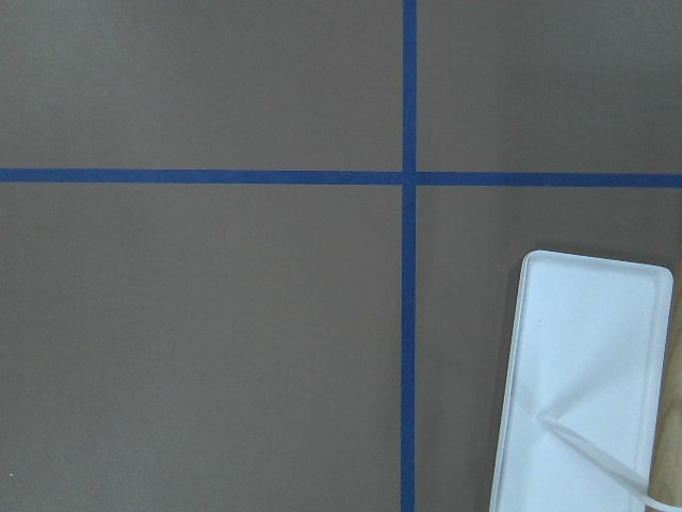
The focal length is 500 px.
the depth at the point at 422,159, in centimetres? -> about 36.2cm
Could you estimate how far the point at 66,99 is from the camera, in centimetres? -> about 36.5cm
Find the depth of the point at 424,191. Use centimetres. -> about 36.1cm
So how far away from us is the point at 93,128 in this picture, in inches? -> about 14.3in
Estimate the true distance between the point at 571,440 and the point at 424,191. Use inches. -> about 7.9in
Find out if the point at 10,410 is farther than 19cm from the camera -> yes
